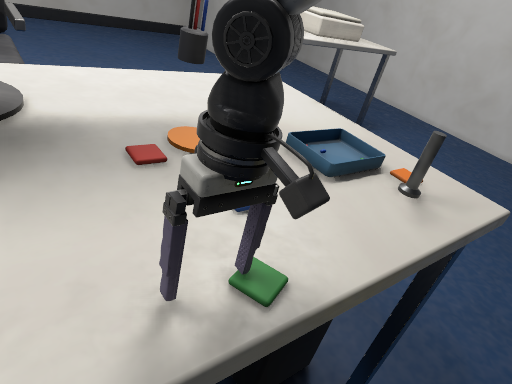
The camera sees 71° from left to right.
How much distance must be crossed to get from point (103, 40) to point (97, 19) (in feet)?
2.406

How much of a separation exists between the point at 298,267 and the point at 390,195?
0.323 m

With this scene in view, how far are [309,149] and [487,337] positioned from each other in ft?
4.427

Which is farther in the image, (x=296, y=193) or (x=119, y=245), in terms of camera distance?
(x=119, y=245)

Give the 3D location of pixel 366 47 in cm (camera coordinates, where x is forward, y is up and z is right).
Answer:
(274.1, 111.1, 84.9)

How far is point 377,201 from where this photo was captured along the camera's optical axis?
2.150 feet

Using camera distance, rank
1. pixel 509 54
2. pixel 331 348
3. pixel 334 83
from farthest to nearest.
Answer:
pixel 334 83 > pixel 509 54 > pixel 331 348

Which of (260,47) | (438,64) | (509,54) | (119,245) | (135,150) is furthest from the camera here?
(438,64)

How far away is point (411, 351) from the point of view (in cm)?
133.6

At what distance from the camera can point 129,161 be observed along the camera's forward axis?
1.888 ft

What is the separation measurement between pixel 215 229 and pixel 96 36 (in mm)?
4426

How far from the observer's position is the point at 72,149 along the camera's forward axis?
56.7cm

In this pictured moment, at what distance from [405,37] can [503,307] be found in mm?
3600

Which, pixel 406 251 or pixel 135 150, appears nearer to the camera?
pixel 406 251

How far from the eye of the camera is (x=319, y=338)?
108.5 centimetres

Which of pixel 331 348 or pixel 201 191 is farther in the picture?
pixel 331 348

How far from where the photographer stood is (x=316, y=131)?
80.7 cm

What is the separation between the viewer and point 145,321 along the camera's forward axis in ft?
1.120

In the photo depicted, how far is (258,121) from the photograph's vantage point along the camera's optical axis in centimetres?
26.1

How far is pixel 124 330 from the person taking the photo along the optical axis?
0.329 m

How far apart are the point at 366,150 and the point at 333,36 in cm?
216.9

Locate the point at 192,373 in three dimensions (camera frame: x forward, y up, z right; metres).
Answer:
(0.311, -0.158, -0.055)

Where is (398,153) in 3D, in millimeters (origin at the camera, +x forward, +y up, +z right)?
(897, 97, 359)
